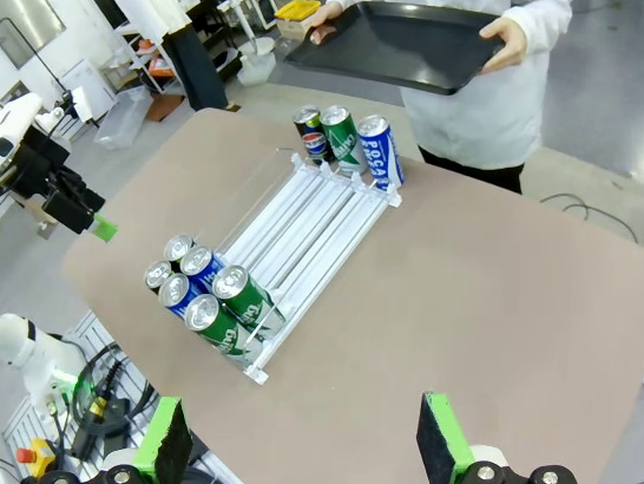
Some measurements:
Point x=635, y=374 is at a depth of 16.9 in.
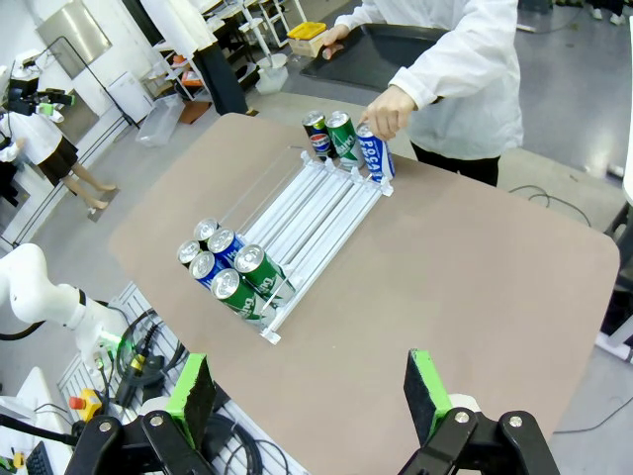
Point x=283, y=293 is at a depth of 23.9 in.
